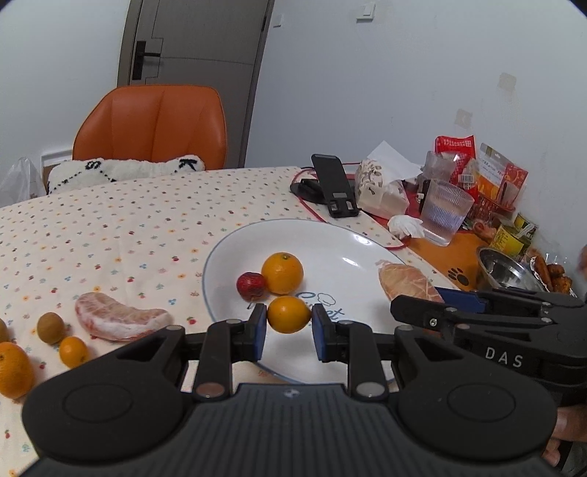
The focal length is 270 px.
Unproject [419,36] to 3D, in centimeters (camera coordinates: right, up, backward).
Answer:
(45.9, 74.6, -68.3)

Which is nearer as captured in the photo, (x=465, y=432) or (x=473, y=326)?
(x=465, y=432)

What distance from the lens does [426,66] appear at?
0.708 m

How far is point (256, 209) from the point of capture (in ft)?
1.330

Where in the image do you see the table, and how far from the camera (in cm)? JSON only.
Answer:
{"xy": [109, 219], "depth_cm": 30.8}

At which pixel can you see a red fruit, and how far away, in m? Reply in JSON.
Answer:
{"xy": [250, 285], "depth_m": 0.229}

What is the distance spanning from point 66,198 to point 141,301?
29.0 cm

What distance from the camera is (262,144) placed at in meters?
1.656

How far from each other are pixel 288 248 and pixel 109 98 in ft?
2.491

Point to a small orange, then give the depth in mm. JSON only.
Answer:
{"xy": [288, 314], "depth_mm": 149}

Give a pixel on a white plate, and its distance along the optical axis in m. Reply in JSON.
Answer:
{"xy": [330, 250], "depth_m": 0.310}

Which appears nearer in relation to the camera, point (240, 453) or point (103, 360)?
point (240, 453)

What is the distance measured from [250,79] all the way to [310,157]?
0.783 meters

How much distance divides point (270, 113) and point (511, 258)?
151.6 centimetres

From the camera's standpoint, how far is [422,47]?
0.693 metres

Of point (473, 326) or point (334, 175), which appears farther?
point (334, 175)

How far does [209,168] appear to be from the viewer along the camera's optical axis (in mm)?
659

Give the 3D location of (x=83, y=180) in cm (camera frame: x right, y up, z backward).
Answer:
(-53.7, 16.7, -53.8)

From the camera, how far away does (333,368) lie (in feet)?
0.633

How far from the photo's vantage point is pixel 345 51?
972mm

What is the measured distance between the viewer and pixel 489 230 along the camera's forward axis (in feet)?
1.675
